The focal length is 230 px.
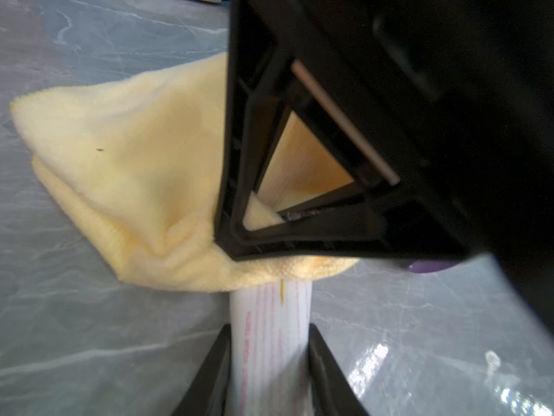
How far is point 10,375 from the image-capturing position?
78 mm

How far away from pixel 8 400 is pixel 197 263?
0.072 metres

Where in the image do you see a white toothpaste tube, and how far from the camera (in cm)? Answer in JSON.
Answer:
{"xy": [270, 342], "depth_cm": 8.8}

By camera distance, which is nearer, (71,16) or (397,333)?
(397,333)

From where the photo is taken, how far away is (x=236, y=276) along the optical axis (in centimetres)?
9.4

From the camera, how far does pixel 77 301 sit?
0.092 meters

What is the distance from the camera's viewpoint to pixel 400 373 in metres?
0.108

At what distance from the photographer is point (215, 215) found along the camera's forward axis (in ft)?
0.288

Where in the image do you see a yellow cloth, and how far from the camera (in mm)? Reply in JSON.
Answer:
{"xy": [118, 173], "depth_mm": 105}

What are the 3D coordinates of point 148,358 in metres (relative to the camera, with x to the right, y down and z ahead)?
(-0.050, 0.054, 0.089)

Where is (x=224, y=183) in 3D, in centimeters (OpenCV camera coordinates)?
(-1.7, -0.7, 7.3)

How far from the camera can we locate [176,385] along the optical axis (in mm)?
88

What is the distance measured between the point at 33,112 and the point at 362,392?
0.202 metres

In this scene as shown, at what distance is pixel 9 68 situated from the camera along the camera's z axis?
0.447ft

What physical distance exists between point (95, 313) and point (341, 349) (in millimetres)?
105

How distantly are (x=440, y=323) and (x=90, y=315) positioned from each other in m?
0.163

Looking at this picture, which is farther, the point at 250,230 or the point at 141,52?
the point at 141,52

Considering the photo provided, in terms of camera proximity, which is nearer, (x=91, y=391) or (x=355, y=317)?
(x=91, y=391)

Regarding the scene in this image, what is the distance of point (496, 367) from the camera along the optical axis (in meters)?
0.120
